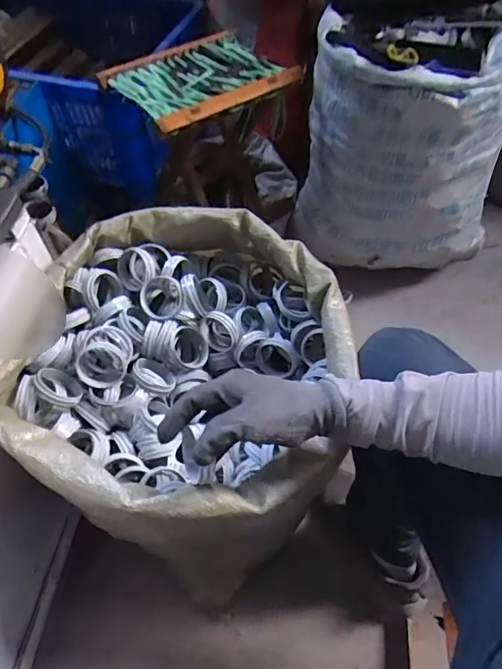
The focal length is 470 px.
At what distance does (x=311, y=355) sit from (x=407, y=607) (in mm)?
456

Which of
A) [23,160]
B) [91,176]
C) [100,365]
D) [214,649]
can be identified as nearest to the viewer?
[100,365]

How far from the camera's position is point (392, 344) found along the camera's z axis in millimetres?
527

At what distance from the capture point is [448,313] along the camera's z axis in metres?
1.121

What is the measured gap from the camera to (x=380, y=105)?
2.773 ft

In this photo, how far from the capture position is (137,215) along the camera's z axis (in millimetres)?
667

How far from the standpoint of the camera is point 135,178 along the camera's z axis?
1239 millimetres

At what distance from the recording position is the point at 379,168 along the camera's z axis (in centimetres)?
92.1

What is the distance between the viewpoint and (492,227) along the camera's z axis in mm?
1260

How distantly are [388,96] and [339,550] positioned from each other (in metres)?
0.777

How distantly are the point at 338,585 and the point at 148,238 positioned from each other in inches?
25.07

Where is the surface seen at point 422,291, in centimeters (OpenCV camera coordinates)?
(42.1, -10.3, 114.3)

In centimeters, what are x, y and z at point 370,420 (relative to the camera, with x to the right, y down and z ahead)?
(11.0, 7.9, 42.5)

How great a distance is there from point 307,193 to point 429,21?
42.6cm

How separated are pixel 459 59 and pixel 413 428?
28.26 inches

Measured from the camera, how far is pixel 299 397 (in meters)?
0.421

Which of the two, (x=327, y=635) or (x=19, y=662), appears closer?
(x=19, y=662)

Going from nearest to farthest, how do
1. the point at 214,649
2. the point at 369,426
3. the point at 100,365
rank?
the point at 369,426 < the point at 100,365 < the point at 214,649

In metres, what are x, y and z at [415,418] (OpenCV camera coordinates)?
(0.151, 0.077, 0.420)

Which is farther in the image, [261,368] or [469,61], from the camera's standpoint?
[469,61]

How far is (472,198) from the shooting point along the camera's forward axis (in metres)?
0.994

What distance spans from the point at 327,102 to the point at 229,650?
3.272ft

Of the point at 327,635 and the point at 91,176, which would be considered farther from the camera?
the point at 91,176
